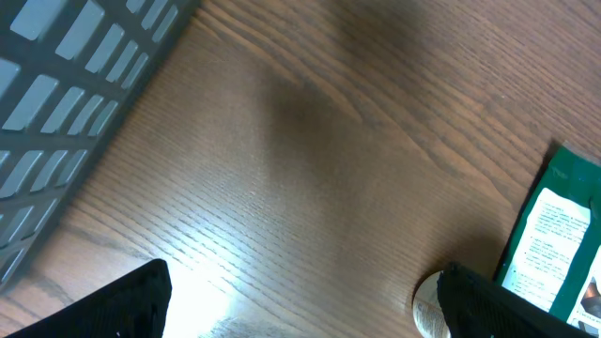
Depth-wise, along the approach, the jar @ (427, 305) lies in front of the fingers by 10.4 centimeters.
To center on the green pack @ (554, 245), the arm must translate right.
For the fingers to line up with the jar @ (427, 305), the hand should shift 10.3 centimeters right.
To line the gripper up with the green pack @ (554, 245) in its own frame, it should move 22.3 centimeters right and 10.6 centimeters down.
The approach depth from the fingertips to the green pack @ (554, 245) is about 14.0 centimeters.
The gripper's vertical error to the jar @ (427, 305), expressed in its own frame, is 13.9 centimeters down.
